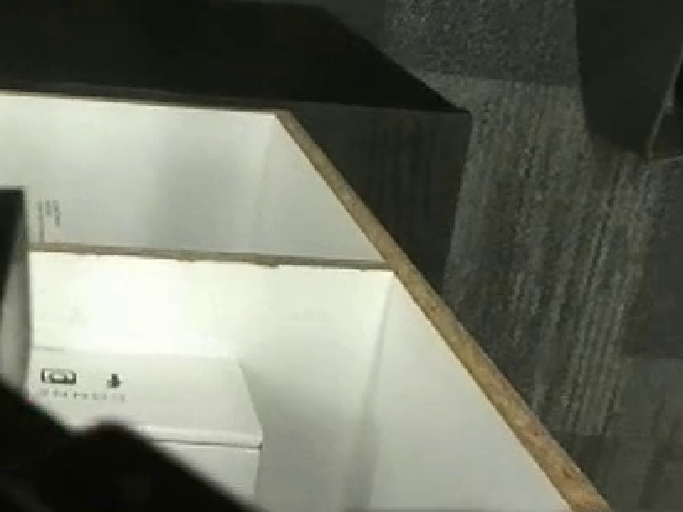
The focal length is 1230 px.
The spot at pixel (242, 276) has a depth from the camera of 57 cm.
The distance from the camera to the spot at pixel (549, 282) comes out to 162 cm.
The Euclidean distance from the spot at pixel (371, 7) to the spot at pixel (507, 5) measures 16 cm.
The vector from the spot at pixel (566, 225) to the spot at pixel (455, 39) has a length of 29 cm.
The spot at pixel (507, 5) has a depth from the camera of 149 cm.
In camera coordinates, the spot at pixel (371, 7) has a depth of 145 cm.
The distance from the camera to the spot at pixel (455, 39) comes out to 149 cm.
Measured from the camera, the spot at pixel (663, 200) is 162 cm away.
